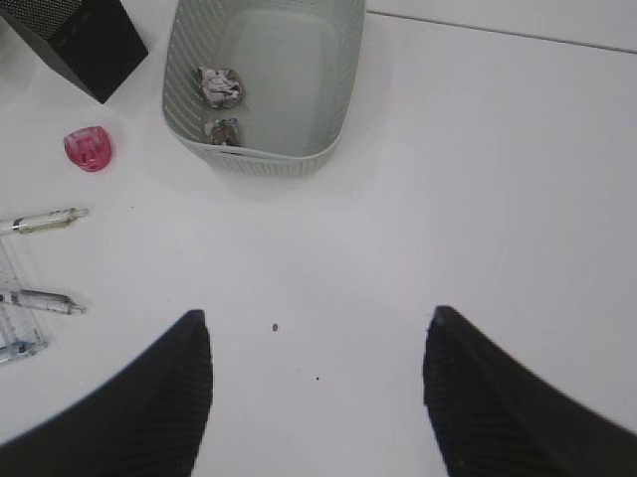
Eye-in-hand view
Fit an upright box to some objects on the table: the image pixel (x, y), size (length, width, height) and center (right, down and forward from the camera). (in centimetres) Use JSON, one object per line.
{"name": "red plastic object", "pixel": [90, 148], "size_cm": [3.9, 3.7, 1.8], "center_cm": [-21.5, -8.3, 46.3]}

